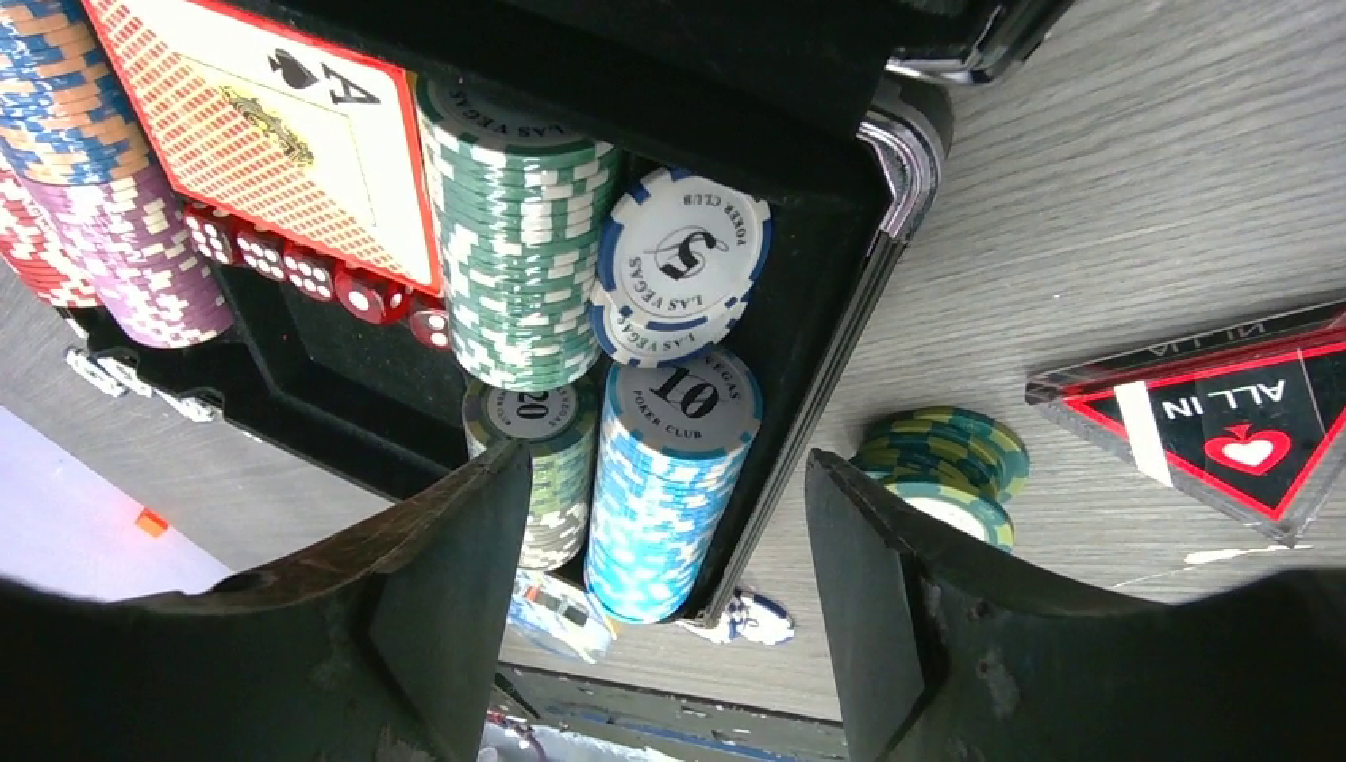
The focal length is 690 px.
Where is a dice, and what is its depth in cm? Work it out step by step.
Location: (376, 300)
Edges: (335, 286), (407, 310)
Apparent size = √((407 - 335)² + (310 - 286)²) = 76 px
Actual size ≈ 2.1 cm
Depth = focal length × actual size / apparent size = 690 × 2.1 / 76 = 19.1 cm
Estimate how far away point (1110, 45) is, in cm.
11.3
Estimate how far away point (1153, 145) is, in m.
0.121
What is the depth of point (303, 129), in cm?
15.9
